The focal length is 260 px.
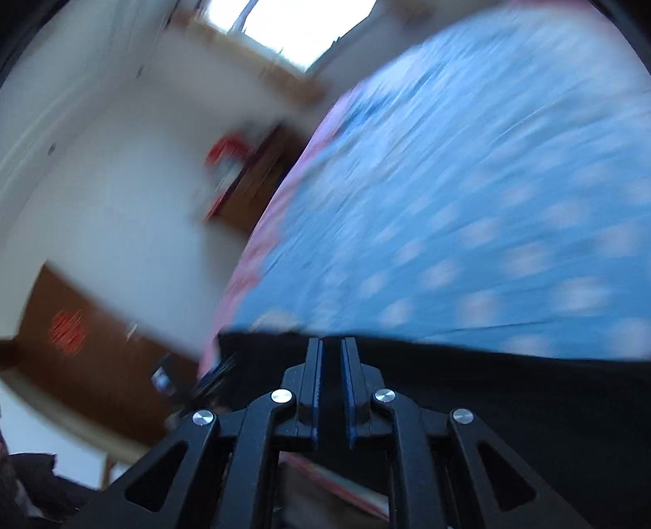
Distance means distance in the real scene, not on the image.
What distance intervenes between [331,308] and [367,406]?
0.907 feet

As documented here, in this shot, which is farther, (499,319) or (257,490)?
(499,319)

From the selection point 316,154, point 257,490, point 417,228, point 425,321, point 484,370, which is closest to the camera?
point 257,490

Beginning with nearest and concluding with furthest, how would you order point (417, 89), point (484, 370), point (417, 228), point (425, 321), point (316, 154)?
point (484, 370)
point (425, 321)
point (417, 228)
point (417, 89)
point (316, 154)

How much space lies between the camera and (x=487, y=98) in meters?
0.303

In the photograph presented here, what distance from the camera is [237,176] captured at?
201.8cm

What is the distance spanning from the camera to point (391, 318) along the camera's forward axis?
262 millimetres

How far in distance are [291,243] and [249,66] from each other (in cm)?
230.1

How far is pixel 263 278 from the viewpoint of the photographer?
0.604m

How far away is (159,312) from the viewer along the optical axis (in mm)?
1819

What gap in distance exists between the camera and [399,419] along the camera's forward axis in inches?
2.51

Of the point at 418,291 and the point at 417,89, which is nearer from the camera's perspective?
the point at 418,291

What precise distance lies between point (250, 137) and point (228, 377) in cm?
278.0

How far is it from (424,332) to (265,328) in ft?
1.047

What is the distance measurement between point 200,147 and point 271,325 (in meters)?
2.703

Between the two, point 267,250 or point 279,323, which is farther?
point 267,250

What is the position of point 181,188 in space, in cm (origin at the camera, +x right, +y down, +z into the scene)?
(-142.2, -76.7, 216.4)

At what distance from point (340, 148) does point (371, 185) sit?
1.157 feet

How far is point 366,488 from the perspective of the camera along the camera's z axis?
0.534ft

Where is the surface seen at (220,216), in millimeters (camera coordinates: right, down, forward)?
(-956, -444, 2167)

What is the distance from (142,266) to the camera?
1798 mm

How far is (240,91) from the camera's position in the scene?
2.162 m

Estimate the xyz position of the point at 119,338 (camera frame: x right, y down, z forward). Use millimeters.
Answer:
(-1604, 540, 1443)
